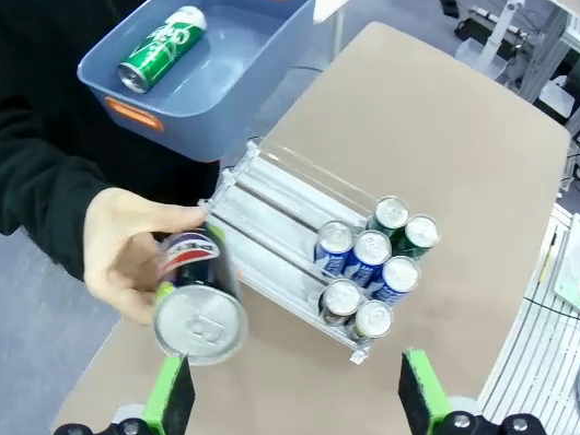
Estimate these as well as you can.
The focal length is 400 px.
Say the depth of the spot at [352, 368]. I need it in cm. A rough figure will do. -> 60 cm
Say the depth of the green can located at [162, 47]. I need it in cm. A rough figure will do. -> 45 cm
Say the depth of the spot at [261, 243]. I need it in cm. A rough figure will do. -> 69 cm
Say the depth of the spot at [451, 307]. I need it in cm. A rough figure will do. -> 64 cm
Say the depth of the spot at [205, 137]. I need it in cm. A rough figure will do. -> 41 cm
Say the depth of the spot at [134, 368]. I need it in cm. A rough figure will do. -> 60 cm
